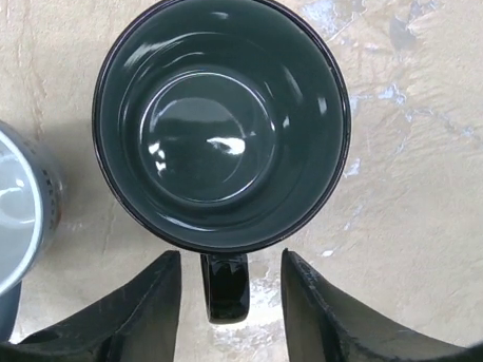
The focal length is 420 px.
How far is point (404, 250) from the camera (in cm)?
25.4
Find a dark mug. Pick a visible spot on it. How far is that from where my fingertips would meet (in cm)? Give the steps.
Where the fingertips would meet: at (230, 260), depth ≈ 14.9 cm
Dark mug: at (248, 67), depth ≈ 16.8 cm
Ahead = object depth − fingertip depth = 16.8 − 14.9 = 1.9 cm
Right of the fingertips ≈ 0.7 cm
Down from the fingertips ≈ -7.6 cm
Total distance = √(ahead² + right² + down²) = √(1.9² + 0.7² + (-7.6)²) = 7.9 cm
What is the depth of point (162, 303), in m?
0.111
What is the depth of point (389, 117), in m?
0.243
